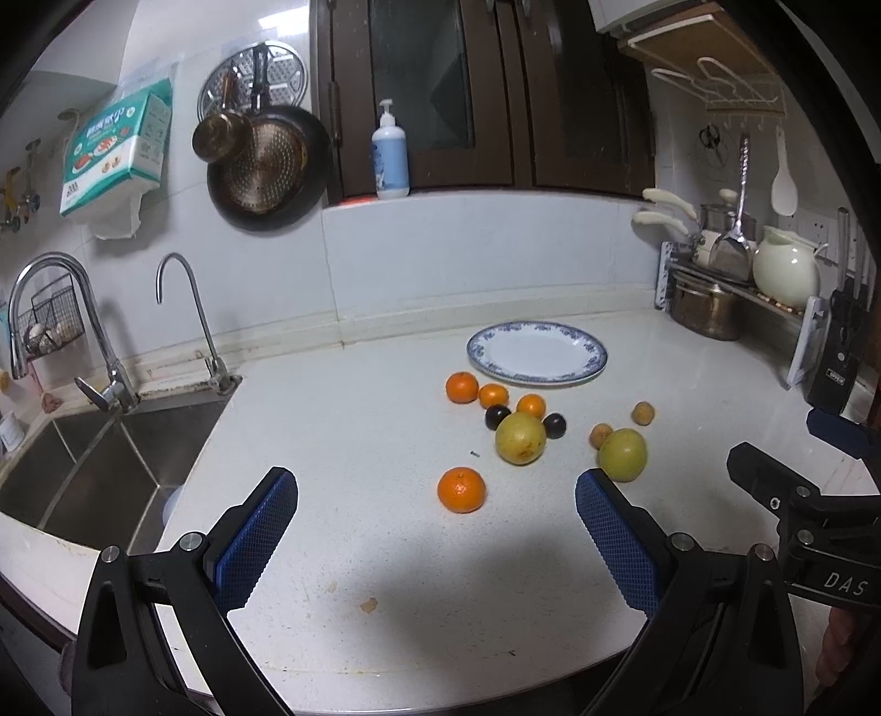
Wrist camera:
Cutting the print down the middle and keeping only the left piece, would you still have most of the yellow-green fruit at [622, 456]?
No
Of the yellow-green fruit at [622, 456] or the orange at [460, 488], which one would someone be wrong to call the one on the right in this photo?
The orange
